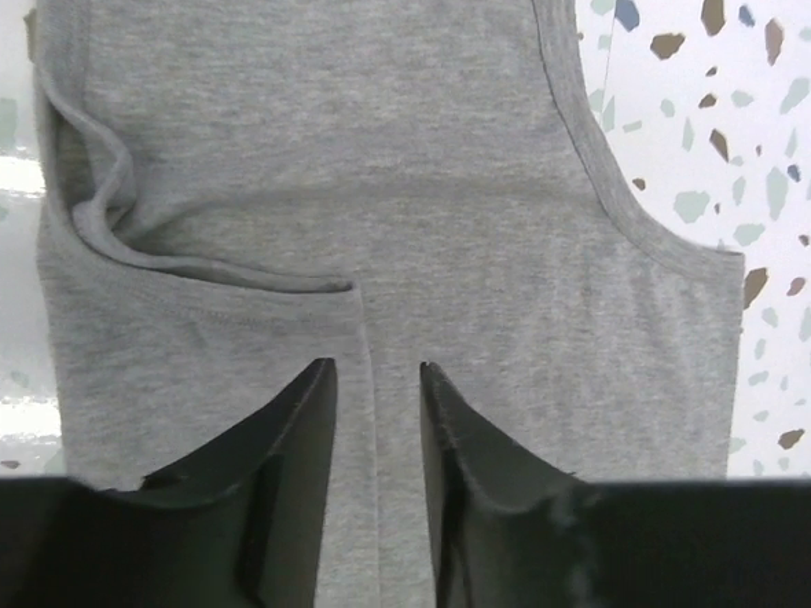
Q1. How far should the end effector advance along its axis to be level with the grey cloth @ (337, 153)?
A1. Roughly 0.091 m ahead of the tips.

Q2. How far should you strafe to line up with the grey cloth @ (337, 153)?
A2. About 0.017 m left, I think.

